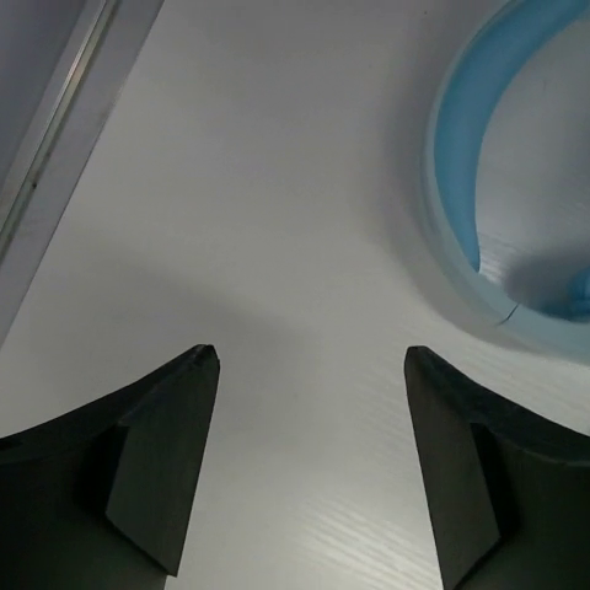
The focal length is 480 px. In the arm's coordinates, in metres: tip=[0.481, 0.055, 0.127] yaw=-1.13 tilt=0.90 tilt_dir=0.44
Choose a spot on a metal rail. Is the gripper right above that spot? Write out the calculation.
Metal rail: pixel (31, 209)
Spot straight below the gripper: (316, 334)
Gap right in the image: about -0.154 m
Gap up in the image: about 0.067 m
Image right, in the arm's axes = (cos(yaw), sin(yaw)) = (cos(-1.13), sin(-1.13)) = (0.427, -0.904)
Image up, in the arm's axes = (-sin(yaw), cos(yaw)) = (0.904, 0.427)
Move = gap right * image right + gap up * image up = -0.154 * (0.427, -0.904) + 0.067 * (0.904, 0.427) = (-0.005, 0.168) m
New position = tip + move = (0.481, 0.055) + (-0.005, 0.168) = (0.476, 0.223) m
Distance to move = sqrt((-0.005)^2 + 0.168^2) = 0.168 m
Lined up (within 0.02 m)? 0.168 >= 0.02, so no
